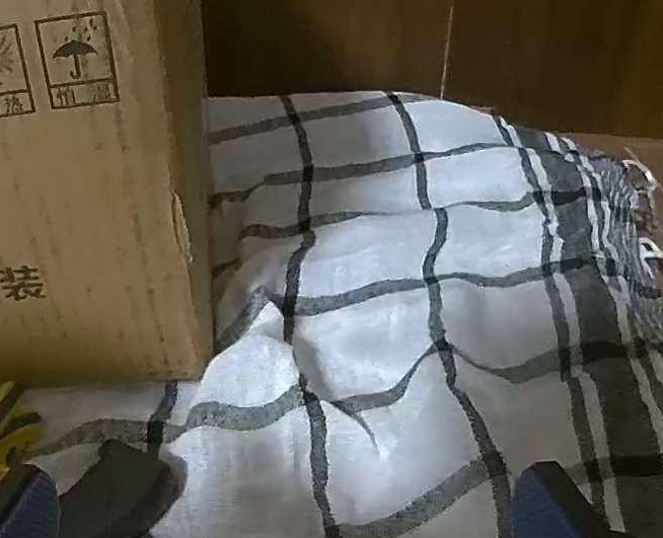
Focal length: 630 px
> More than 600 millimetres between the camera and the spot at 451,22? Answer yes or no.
No
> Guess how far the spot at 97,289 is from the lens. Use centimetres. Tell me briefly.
From where the picture was taken, the spot at 97,289 is about 17.9 centimetres away.
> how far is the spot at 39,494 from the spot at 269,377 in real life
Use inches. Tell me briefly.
The spot at 269,377 and the spot at 39,494 are 4.4 inches apart.
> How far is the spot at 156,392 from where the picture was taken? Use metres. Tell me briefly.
The estimated depth of the spot at 156,392 from the camera is 0.209 metres.
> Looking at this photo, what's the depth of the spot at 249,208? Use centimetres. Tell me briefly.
The depth of the spot at 249,208 is 28.8 centimetres.
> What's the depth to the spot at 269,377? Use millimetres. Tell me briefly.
Relative to the camera, the spot at 269,377 sits at a depth of 202 millimetres.
